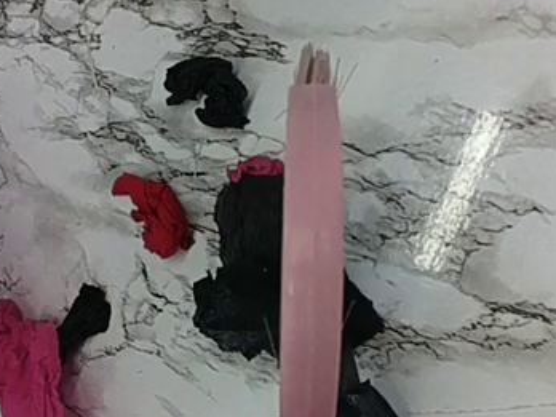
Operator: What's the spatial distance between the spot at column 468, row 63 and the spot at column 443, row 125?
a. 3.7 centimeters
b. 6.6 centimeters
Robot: a
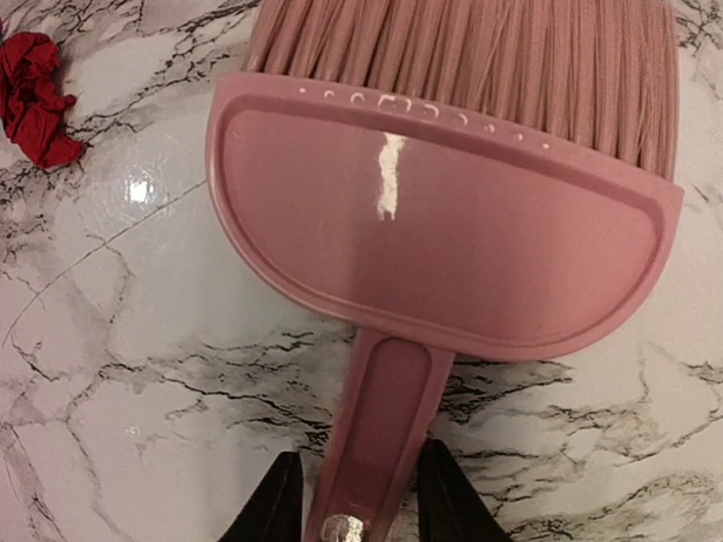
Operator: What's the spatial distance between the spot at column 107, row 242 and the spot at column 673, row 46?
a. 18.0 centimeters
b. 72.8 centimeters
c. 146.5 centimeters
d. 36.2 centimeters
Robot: a
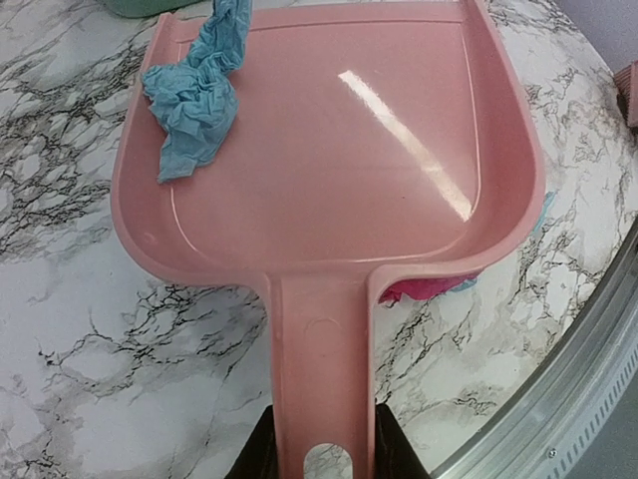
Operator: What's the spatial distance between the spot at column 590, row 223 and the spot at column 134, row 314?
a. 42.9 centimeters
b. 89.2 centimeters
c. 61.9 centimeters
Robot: a
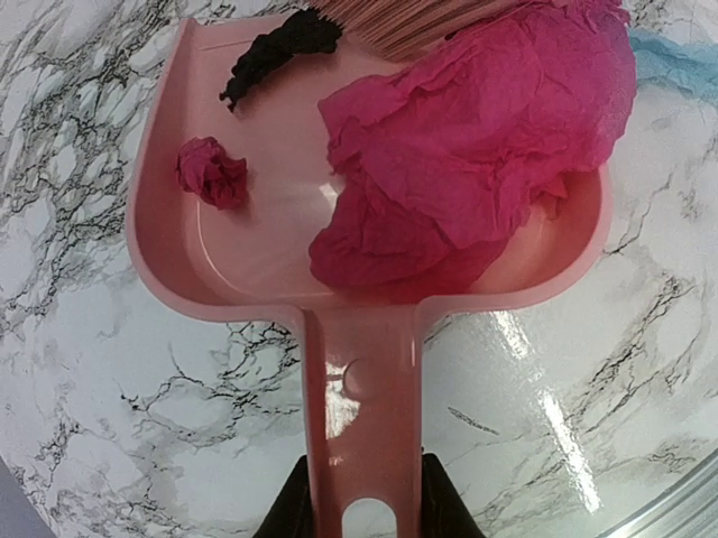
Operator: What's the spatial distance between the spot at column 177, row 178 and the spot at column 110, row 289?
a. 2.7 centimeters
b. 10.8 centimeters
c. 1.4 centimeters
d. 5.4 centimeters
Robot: b
